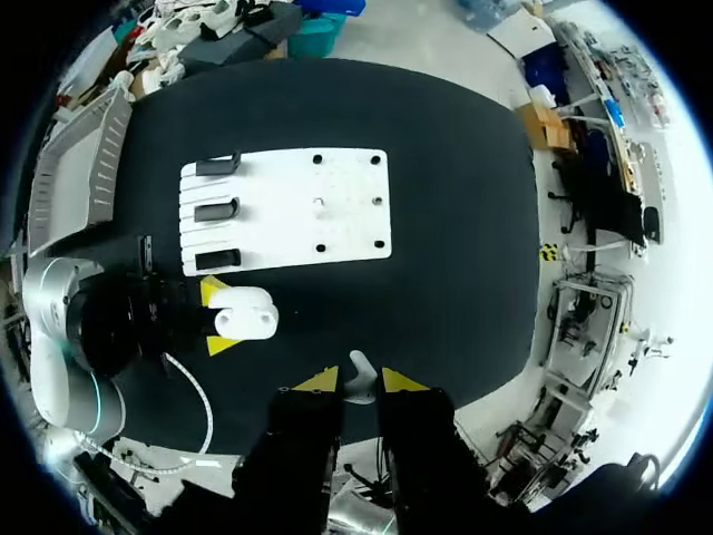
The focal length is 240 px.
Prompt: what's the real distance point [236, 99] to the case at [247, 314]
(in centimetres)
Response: Approx. 32.6 centimetres

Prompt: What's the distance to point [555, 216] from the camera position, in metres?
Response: Approx. 1.486 metres

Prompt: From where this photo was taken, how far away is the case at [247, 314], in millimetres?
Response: Approx. 157 millimetres

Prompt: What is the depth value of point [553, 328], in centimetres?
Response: Approx. 173.0 centimetres

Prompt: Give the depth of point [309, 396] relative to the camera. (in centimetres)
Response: Approx. 8.6 centimetres

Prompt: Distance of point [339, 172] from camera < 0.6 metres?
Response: Yes

